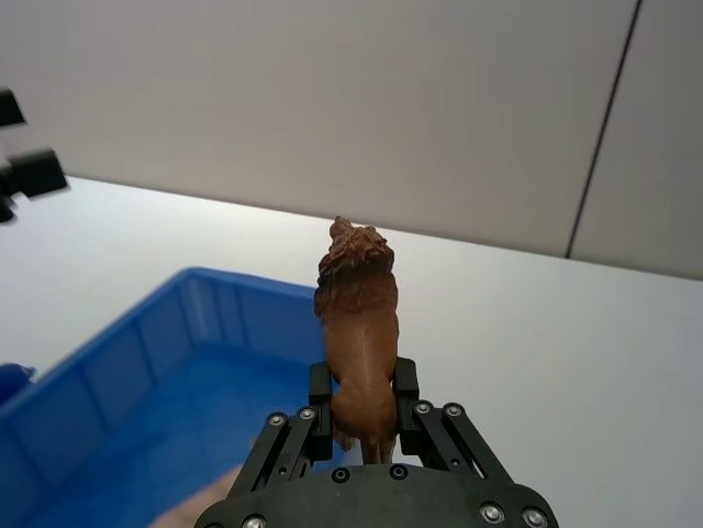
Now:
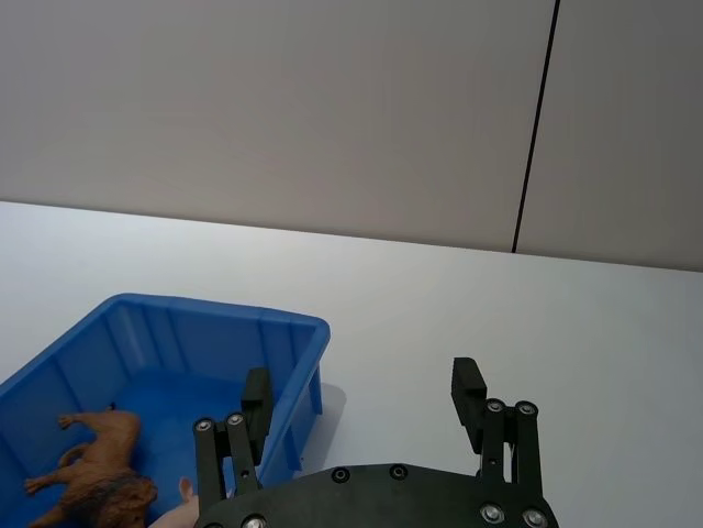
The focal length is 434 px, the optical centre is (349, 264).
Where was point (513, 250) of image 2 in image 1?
[567, 255]
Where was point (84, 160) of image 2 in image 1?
[153, 142]
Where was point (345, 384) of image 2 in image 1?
hidden
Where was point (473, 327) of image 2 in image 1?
[525, 326]
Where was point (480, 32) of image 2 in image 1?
[552, 32]
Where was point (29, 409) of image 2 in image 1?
[112, 365]
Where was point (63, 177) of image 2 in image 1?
[133, 158]
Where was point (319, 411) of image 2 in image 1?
hidden
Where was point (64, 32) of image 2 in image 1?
[147, 22]
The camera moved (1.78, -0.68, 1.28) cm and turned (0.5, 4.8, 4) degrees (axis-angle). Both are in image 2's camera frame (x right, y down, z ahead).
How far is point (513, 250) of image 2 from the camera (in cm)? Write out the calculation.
In image 1: (567, 255)
Lens distortion: small
With the camera's turn undone = (567, 255) rotated by (-0.5, -4.8, -4) degrees = (522, 246)
Disparity in x = 522 − 513 = 9 px, too small to triangulate
Depth ≈ 51.5 cm
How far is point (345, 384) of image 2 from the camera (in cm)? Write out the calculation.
In image 1: hidden, so can't triangulate
Depth ≈ 34.8 cm
